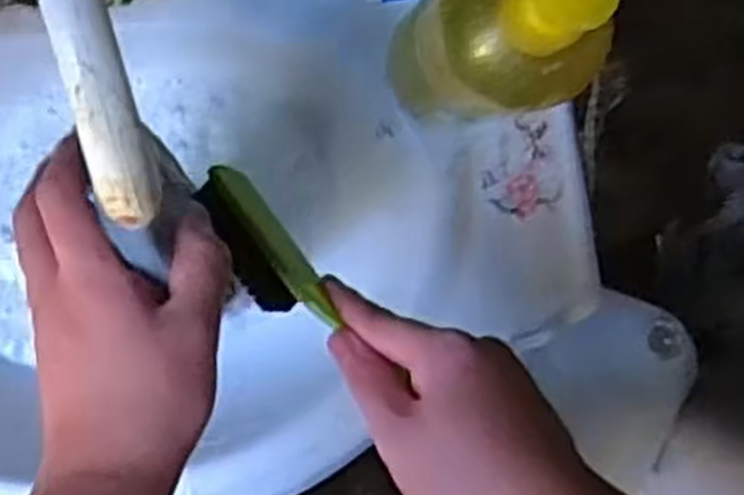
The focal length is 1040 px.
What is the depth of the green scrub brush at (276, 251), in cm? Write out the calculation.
Edge pixels: (213, 165), (333, 329)
Actual span across the view ~ 11.0 cm
Apparent span = sqrt((333 - 213)**2 + (329 - 165)**2) = 203 px
Distance from the camera = focal length * actual span / apparent span = 1040 * 11.0 / 203 = 56.4 cm
